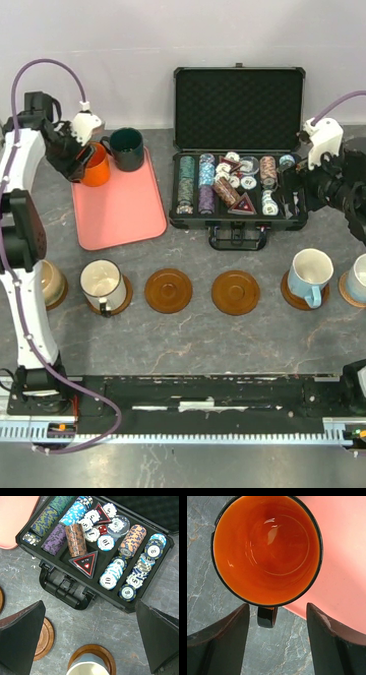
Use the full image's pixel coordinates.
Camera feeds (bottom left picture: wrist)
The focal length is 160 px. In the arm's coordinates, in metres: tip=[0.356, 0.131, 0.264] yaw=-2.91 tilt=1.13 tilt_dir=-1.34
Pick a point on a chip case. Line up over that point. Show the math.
Chip case: at (158, 511)
Going straight down, the gripper lands at: (89, 618)
Gap right in the image ≈ 0.164 m
Gap up in the image ≈ 0.250 m
Image right, in the arm's axes = (cos(yaw), sin(yaw)) = (cos(-2.91), sin(-2.91)) = (-0.973, -0.230)
Image up, in the arm's axes = (-sin(yaw), cos(yaw)) = (0.230, -0.973)
Move = gap right × image right + gap up × image up = 0.164 × (-0.973, -0.230) + 0.250 × (0.230, -0.973) = (-0.102, -0.281) m
Goal = tip + move = (0.356, 0.131) + (-0.102, -0.281) = (0.254, -0.150) m
Length of the move = √((-0.102)² + (-0.281)²) = 0.299 m
Lined up before the move (within 0.02 m)? 0.299 ≥ 0.02, so no
